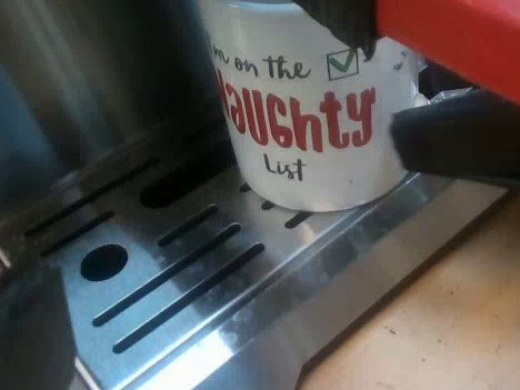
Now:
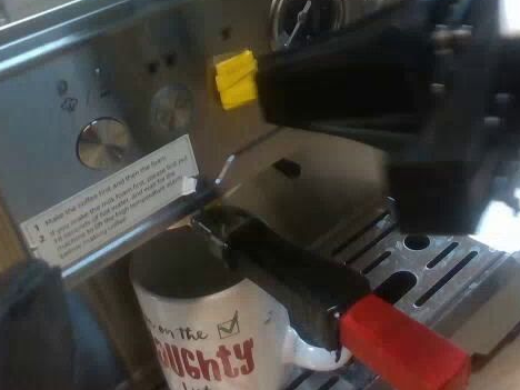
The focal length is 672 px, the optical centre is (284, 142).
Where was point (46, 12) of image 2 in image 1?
out of view
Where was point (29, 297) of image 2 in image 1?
on the gripper
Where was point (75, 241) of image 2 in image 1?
out of view
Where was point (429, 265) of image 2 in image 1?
hidden
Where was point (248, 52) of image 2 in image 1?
out of view
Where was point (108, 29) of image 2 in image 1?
out of view
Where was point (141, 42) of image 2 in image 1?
out of view
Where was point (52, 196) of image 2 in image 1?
out of view
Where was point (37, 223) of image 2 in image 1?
out of view
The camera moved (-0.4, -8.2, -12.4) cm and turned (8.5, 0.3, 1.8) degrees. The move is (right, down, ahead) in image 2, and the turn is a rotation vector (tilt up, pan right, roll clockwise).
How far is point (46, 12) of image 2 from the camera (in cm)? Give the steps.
Same point in image 1: out of view, so can't triangulate
Depth by eye ~ 21.2 cm
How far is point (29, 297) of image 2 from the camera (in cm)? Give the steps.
Same point in image 1: it moves with the camera, so can't triangulate
Depth by eye ~ 10.5 cm
